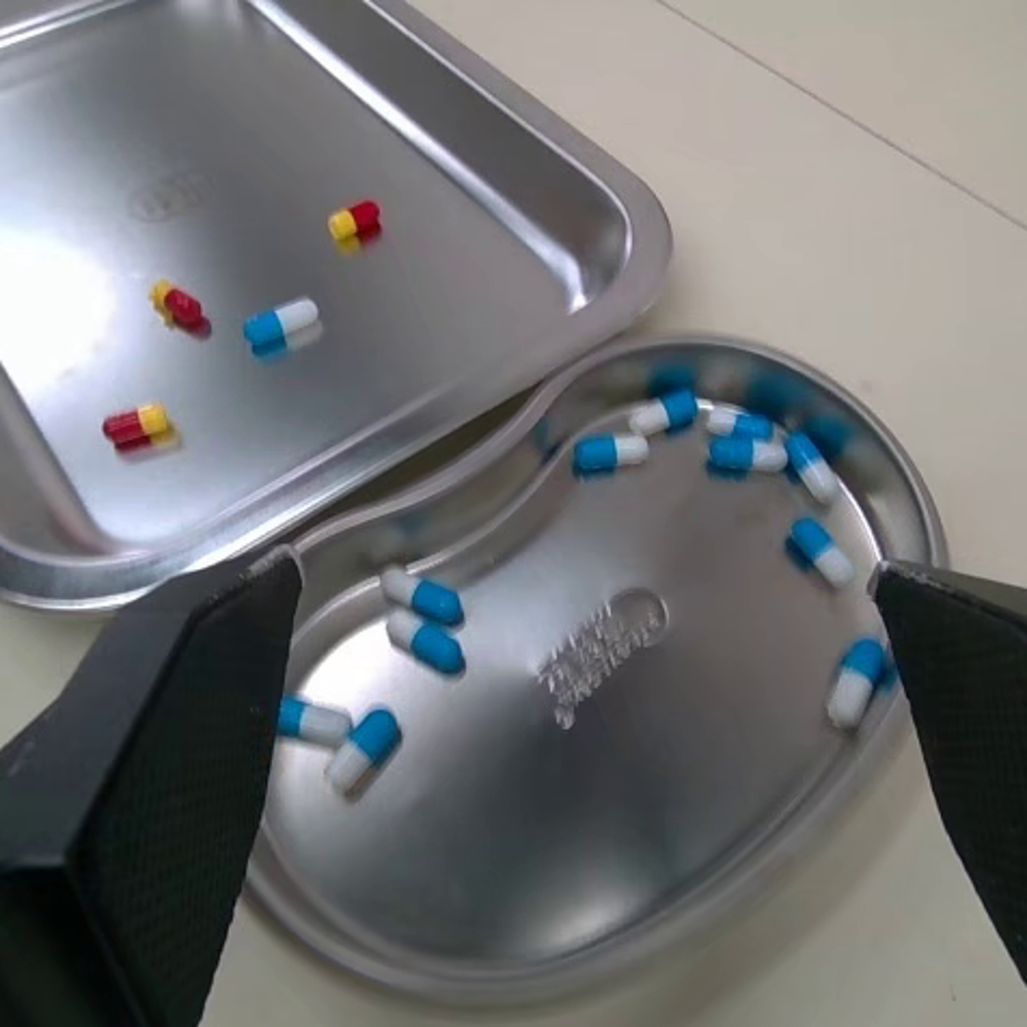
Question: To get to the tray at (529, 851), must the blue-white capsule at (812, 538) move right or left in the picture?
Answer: Left

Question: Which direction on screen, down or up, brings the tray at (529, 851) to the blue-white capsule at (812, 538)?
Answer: Up

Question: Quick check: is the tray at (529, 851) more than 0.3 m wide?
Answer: No

